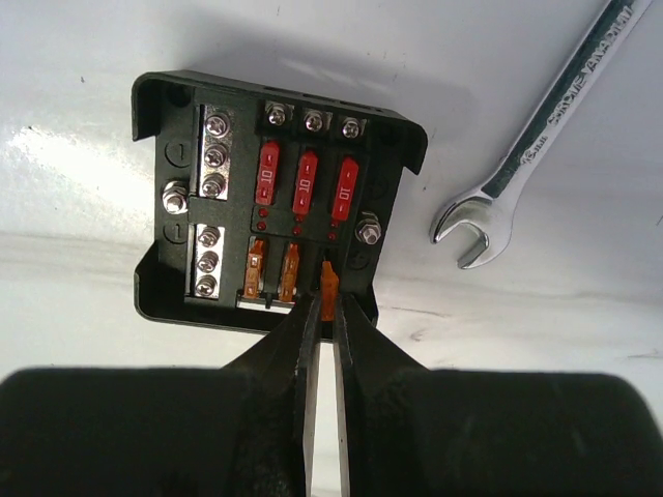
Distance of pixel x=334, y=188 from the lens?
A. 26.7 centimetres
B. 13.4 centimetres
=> B. 13.4 centimetres
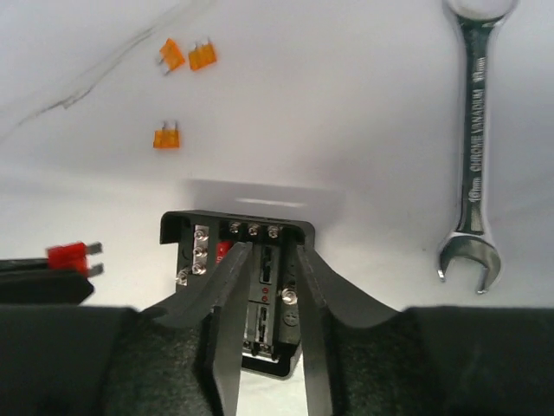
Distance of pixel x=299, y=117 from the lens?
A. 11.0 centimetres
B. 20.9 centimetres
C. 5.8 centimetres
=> B. 20.9 centimetres
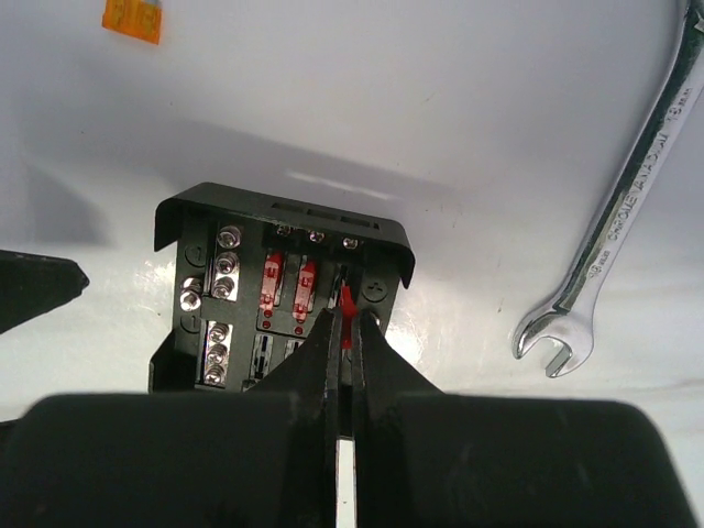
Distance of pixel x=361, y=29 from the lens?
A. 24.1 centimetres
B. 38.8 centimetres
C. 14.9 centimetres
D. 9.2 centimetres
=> C. 14.9 centimetres
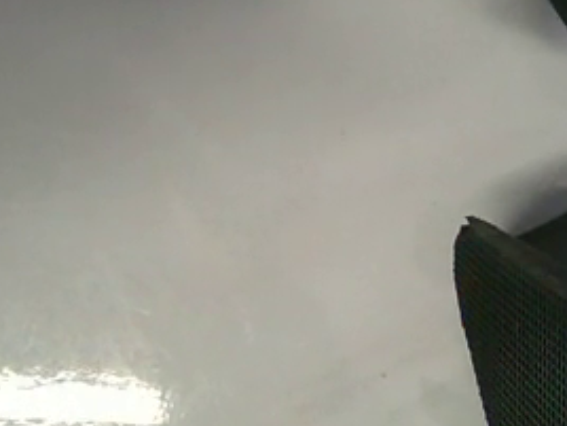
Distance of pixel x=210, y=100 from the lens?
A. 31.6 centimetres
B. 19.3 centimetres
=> B. 19.3 centimetres
